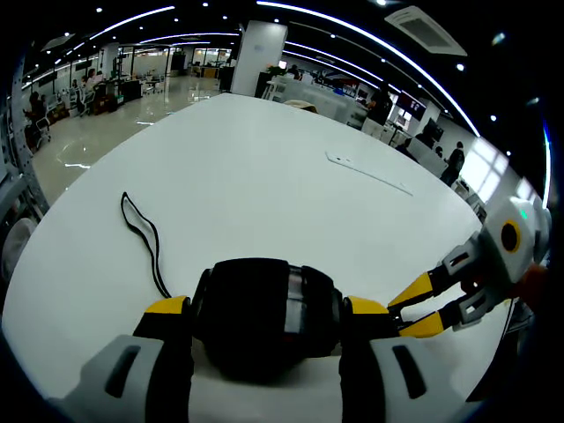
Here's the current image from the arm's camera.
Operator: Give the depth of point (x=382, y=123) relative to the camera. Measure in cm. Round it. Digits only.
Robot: 237
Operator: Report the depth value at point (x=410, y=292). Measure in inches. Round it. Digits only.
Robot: 5
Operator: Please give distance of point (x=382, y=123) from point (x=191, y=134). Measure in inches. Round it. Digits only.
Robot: 121
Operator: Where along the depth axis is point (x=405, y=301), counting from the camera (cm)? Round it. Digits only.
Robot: 12
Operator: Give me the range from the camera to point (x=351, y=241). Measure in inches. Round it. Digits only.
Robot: 9
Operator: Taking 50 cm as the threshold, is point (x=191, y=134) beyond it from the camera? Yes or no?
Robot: No
